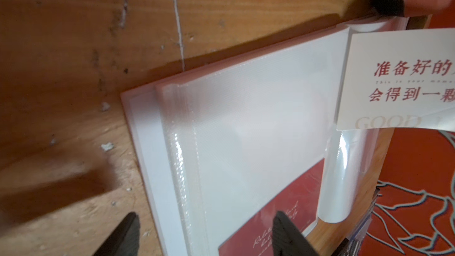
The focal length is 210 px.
find the forward offset of the white card from the fingertips along the gripper's axis
(A) 23.5 centimeters (B) 11.4 centimeters (C) 48.5 centimeters
(B)
What lateral correction lines the TCP up with the white card?
(A) 18.2 centimeters left (B) 18.2 centimeters right
(B)
For the white card, give the up-or-down offset from the gripper's boresight in the wrist image.
(A) 2.7 centimeters up (B) 2.7 centimeters down
(A)
